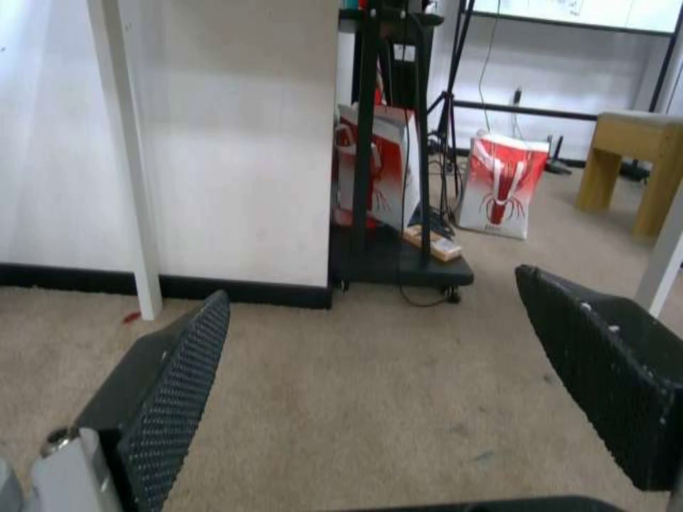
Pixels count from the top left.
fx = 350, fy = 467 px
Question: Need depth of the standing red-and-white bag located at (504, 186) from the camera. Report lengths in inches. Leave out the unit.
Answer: 54

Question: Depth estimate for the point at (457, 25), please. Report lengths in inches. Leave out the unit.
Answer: 90

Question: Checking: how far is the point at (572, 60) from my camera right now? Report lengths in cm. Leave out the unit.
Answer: 268

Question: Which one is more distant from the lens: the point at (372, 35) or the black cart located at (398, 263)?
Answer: black cart located at (398, 263)

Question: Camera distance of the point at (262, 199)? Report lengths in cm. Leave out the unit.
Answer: 83

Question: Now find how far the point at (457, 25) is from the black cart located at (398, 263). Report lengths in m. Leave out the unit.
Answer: 1.87

